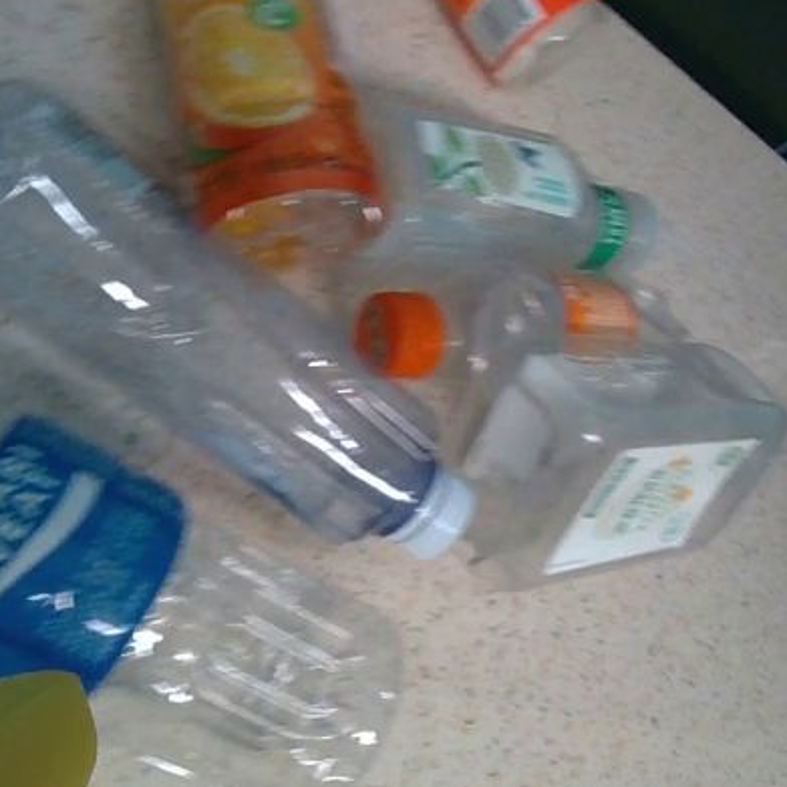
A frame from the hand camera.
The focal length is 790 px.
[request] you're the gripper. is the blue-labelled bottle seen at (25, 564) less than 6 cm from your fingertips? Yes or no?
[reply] No
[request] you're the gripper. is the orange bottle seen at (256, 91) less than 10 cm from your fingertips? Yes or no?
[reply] No
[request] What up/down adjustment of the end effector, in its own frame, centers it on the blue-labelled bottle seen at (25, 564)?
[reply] Down by 2.6 cm
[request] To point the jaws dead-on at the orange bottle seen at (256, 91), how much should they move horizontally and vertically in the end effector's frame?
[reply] Left by 6.8 cm and up by 5.7 cm
